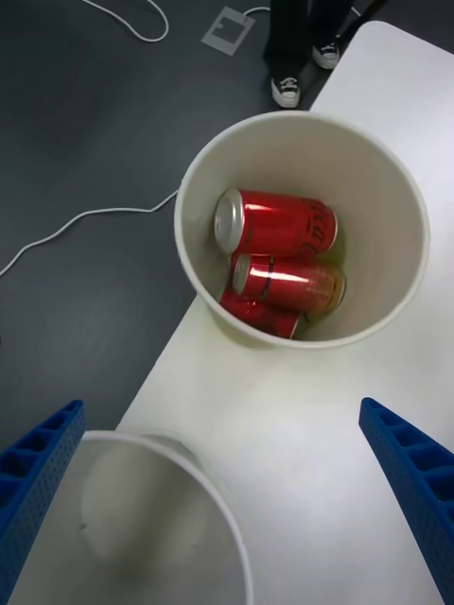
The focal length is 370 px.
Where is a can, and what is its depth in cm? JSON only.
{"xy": [238, 221], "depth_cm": 35.3}
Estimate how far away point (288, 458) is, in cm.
46.9
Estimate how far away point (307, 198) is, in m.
0.419
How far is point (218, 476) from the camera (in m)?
0.461
